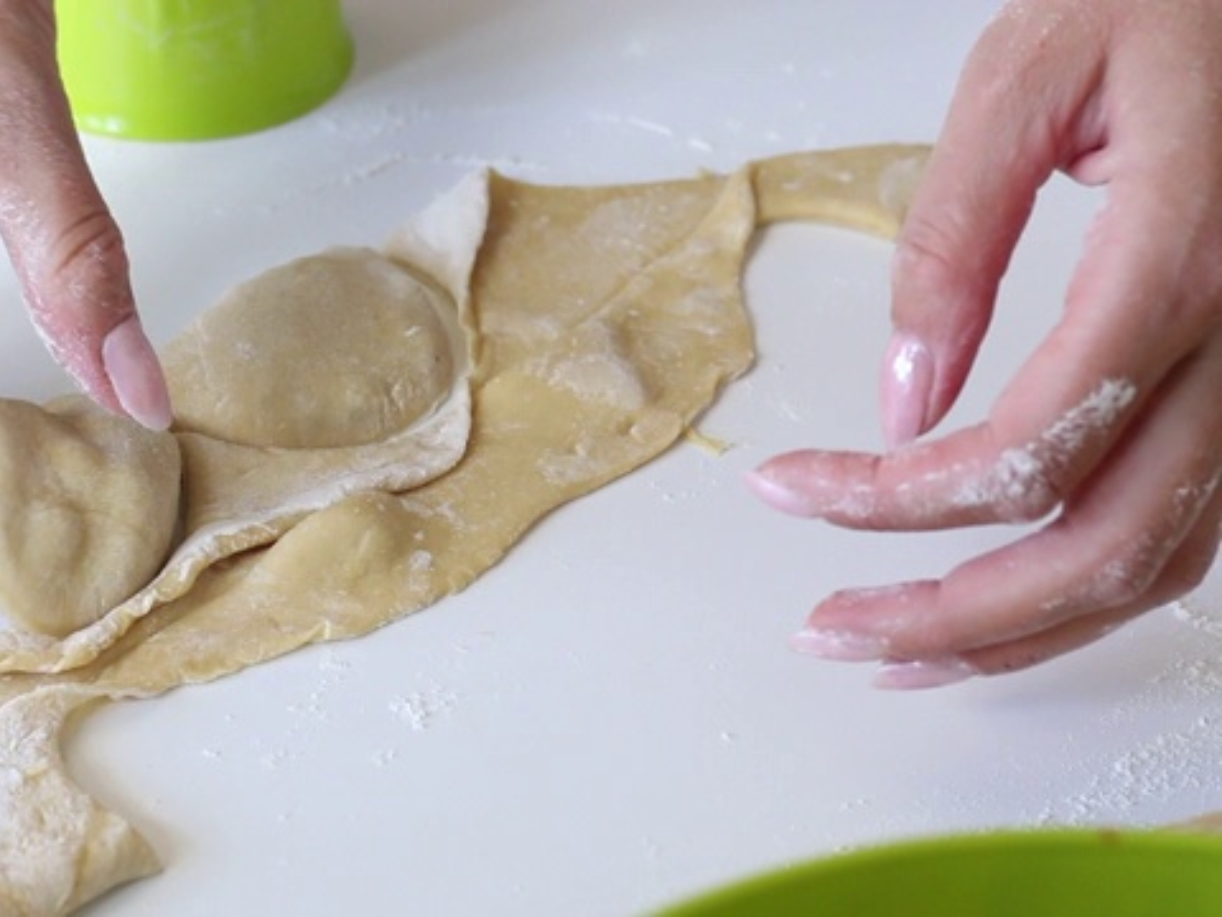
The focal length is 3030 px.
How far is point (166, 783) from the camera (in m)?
0.547
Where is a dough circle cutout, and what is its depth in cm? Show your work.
Pixel: (316, 355)
Edges: (171, 388), (454, 312)
Size in the image = sqrt((454 - 171)^2 + (388 - 312)^2) = 293 px
True size: about 6.0 cm
Depth = focal length * true size / size in the image = 3030 * 6.0 / 293 = 62.0 cm
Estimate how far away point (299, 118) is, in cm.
73.6
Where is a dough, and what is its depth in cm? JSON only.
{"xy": [39, 500], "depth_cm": 57.3}
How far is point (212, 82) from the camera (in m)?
0.724
